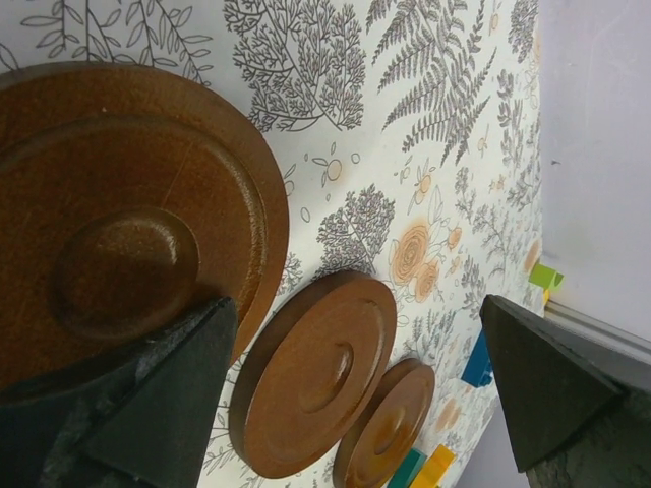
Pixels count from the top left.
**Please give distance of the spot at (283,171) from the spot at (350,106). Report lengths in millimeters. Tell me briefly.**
~41mm

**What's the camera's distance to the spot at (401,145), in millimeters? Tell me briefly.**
About 215mm from the camera.

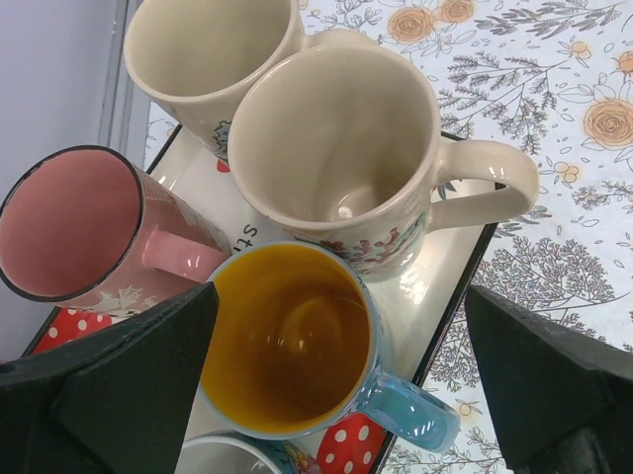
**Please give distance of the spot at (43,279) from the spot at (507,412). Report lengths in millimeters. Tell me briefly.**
~230mm

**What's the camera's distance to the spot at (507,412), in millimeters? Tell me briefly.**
About 107mm from the camera.

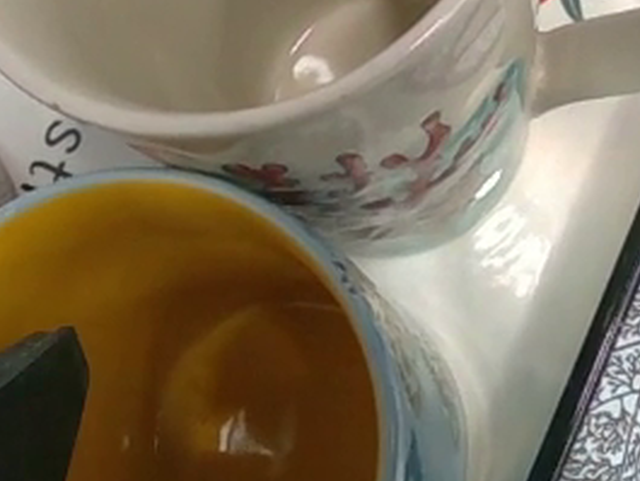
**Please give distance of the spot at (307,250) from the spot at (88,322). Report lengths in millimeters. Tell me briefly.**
~73mm

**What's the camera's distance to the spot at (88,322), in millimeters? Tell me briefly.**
About 215mm from the camera.

